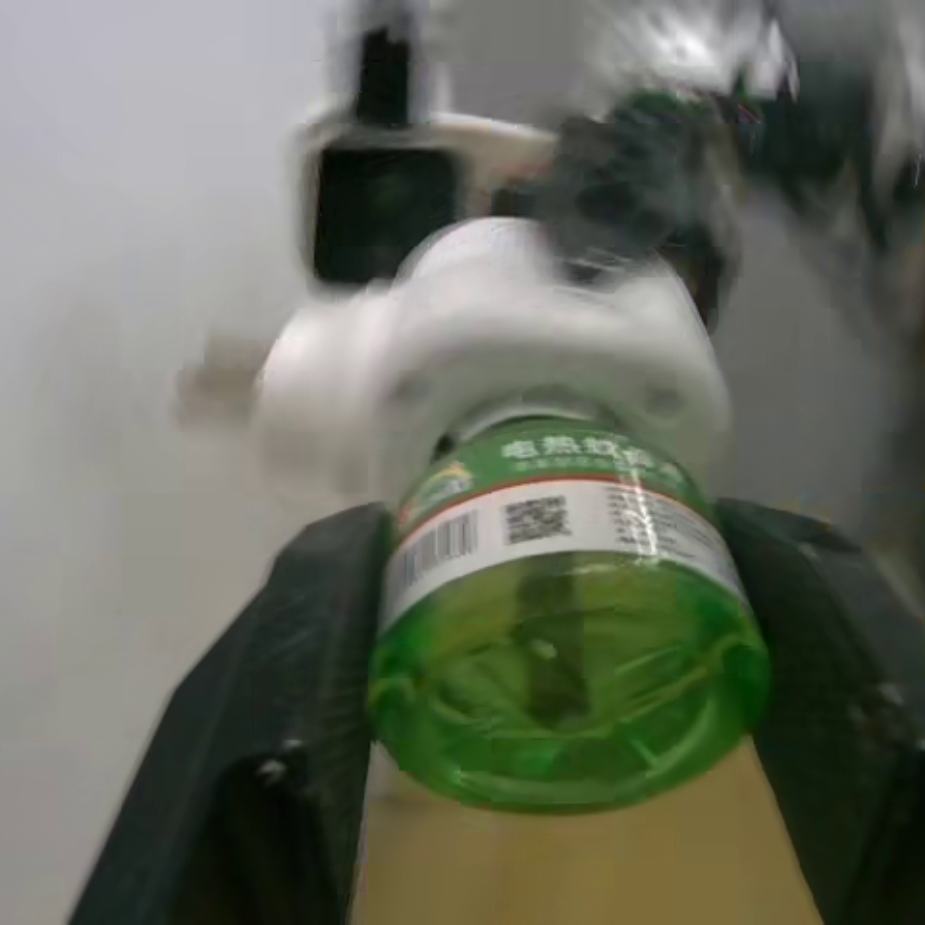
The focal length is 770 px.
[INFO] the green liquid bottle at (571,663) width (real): 3.5 cm
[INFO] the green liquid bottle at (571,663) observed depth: 7.4 cm
